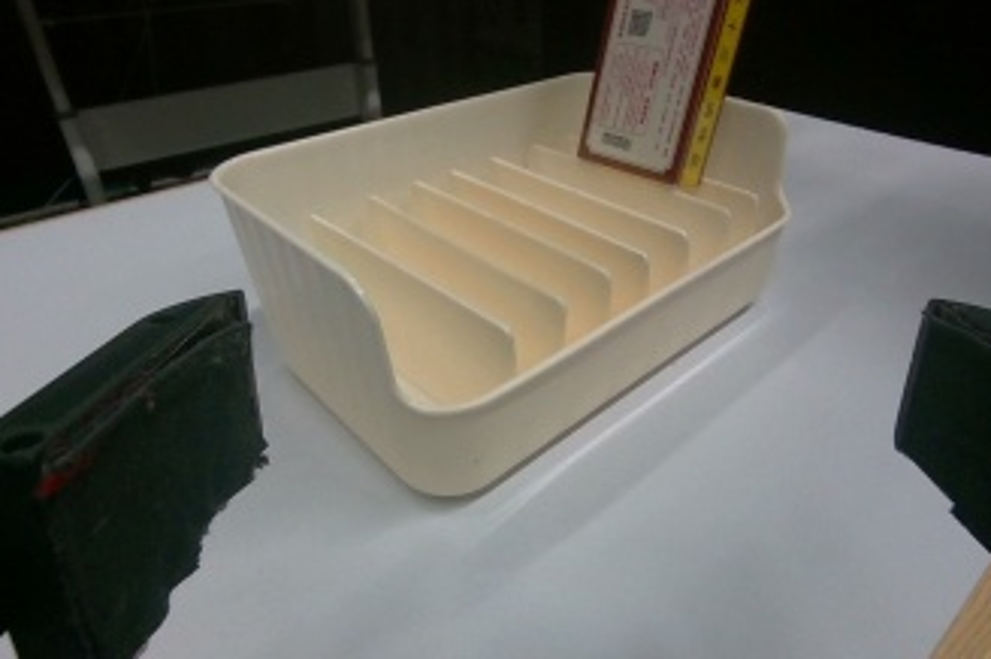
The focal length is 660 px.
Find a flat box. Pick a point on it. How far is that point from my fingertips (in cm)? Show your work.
Where the fingertips would meet: at (572, 340), depth ≈ 11.4 cm
Flat box: at (663, 46), depth ≈ 29.7 cm
Forward = object depth - fingertip depth = 29.7 - 11.4 = 18.3 cm
Right of the fingertips ≈ 5.7 cm
Down from the fingertips ≈ -12.1 cm
Straight-line distance = √(forward² + right² + down²) = √(18.3² + 5.7² + (-12.1)²) = 22.7 cm
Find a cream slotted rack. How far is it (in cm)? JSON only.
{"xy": [333, 182], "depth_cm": 28.8}
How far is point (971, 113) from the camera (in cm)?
69.6
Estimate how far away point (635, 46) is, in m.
0.307
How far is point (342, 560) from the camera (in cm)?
21.1
